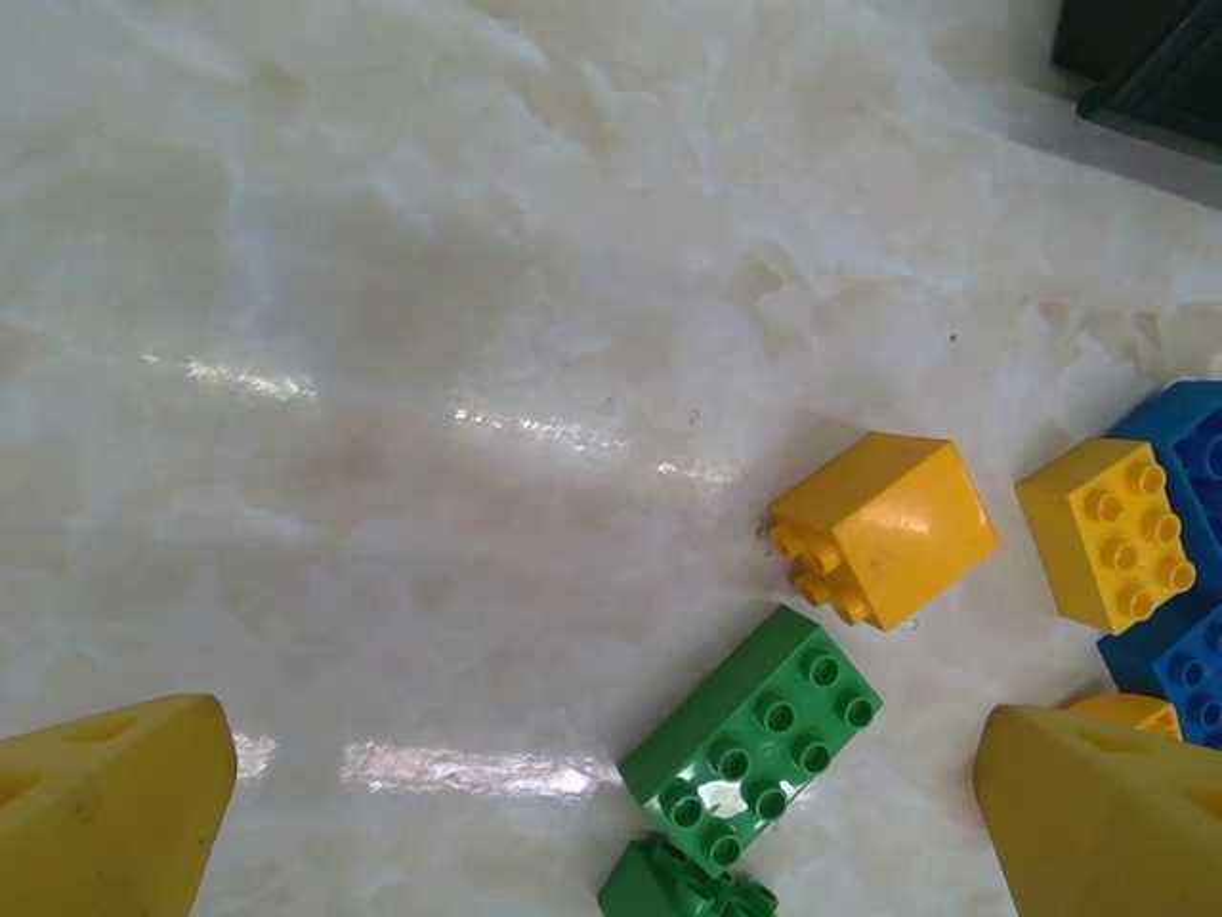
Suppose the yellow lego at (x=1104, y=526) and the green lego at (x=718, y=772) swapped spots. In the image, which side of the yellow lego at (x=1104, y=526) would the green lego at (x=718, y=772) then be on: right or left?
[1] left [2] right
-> [2]
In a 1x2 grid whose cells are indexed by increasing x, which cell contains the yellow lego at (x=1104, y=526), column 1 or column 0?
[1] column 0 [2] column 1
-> [2]
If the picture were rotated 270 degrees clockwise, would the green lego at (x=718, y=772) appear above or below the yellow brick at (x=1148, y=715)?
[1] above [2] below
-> [2]
